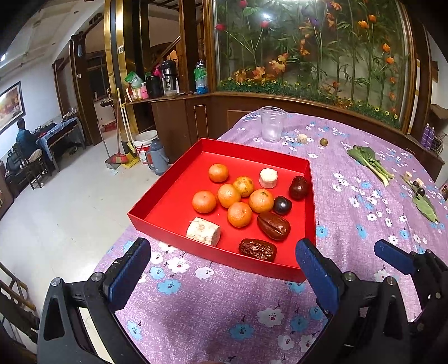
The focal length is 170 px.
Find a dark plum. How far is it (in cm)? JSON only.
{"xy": [282, 205], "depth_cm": 23.7}
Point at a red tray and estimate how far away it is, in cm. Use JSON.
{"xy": [174, 196], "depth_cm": 27.3}
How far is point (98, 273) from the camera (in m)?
0.060
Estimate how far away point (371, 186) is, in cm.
28.0
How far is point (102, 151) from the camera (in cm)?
239.7
